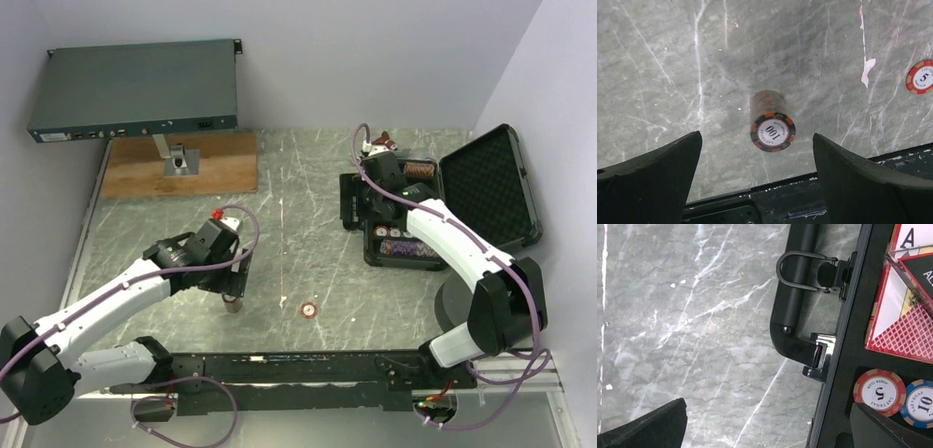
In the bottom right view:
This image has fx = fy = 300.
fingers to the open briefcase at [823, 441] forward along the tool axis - 2.6 cm
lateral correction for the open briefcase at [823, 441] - right
